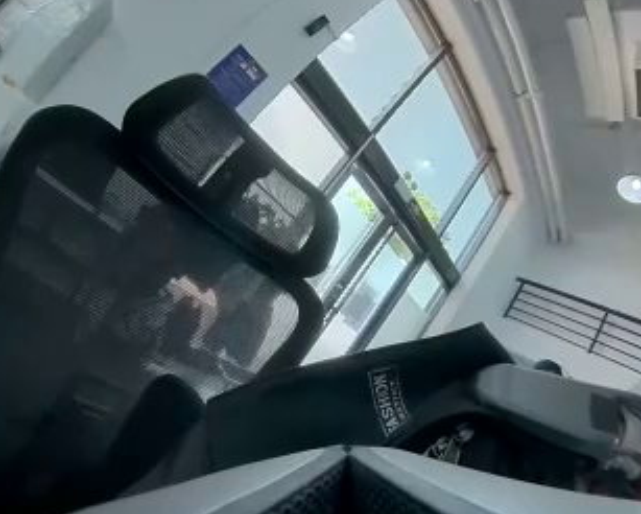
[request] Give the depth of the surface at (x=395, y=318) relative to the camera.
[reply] around 3.81 m
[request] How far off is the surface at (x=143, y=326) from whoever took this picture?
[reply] around 0.39 m
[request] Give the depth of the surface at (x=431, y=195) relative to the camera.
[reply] around 3.71 m
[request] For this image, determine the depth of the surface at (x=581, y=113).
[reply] around 3.24 m
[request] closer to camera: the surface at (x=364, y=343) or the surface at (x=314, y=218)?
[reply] the surface at (x=314, y=218)
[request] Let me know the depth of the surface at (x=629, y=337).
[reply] around 3.05 m
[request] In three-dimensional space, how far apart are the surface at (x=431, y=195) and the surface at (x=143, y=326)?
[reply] around 3.77 m
